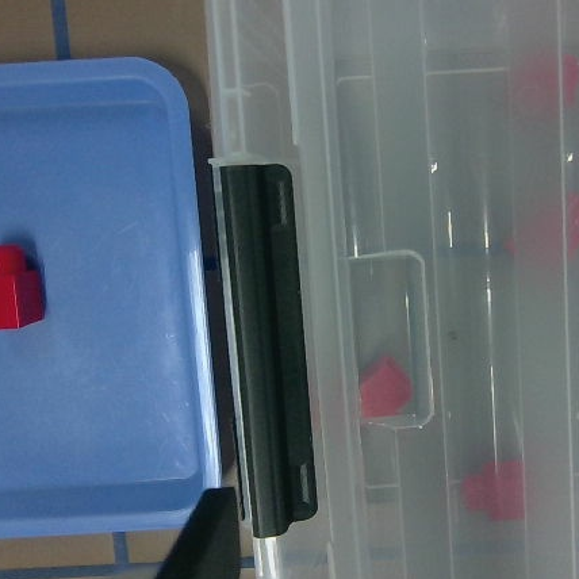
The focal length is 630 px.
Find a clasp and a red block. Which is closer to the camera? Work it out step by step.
Clasp: pixel (267, 353), depth ≈ 26.1 cm
Red block: pixel (8, 291), depth ≈ 40.9 cm
Depths: 26.1 < 40.9
Answer: clasp
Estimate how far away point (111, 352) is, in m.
0.438
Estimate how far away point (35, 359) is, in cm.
43.8
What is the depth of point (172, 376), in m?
0.441
